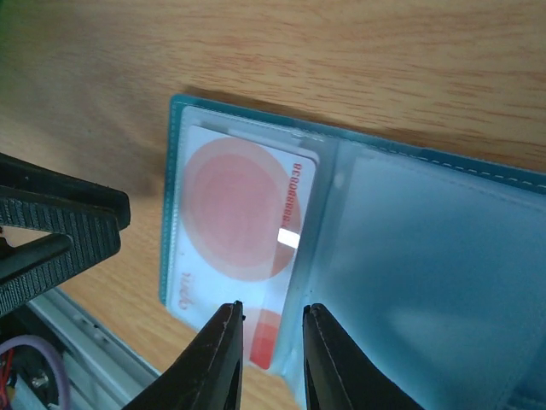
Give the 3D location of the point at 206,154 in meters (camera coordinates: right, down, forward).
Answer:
(-0.024, -0.018, 0.124)

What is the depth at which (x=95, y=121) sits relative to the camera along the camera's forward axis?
0.605ft

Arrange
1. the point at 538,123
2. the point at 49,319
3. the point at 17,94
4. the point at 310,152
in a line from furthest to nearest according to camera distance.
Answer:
the point at 49,319, the point at 17,94, the point at 310,152, the point at 538,123

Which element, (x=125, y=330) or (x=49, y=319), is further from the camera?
(x=49, y=319)

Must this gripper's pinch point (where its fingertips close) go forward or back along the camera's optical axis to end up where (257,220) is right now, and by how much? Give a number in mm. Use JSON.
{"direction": "forward", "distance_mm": 22}

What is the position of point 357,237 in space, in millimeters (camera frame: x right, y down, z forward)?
(25, 10, 98)

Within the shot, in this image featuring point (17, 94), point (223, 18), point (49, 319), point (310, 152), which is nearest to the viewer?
point (310, 152)

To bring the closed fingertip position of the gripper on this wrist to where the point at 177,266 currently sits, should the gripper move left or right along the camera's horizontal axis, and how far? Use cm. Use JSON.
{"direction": "left", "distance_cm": 4.1}

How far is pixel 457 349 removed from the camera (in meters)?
0.077

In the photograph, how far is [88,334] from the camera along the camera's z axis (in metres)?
0.258

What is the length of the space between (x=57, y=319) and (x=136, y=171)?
0.182m

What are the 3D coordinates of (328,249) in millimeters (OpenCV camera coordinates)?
(18, 15, 106)

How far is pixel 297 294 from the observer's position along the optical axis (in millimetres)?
115

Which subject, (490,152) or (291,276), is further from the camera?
(291,276)

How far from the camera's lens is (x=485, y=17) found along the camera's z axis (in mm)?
82

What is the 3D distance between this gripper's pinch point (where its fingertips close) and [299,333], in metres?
0.029

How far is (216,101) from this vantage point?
0.134 meters

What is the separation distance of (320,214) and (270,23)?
6.8 cm

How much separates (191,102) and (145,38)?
1.67 inches

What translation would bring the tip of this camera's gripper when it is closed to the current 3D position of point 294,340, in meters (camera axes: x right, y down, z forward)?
(0.008, 0.016, 0.026)

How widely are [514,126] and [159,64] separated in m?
0.135

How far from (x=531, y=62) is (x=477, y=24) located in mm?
16

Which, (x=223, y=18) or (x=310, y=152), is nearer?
(x=310, y=152)

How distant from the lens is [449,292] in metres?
0.079

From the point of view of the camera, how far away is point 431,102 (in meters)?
0.092

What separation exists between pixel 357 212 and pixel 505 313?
42 mm

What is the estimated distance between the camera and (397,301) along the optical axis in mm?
89
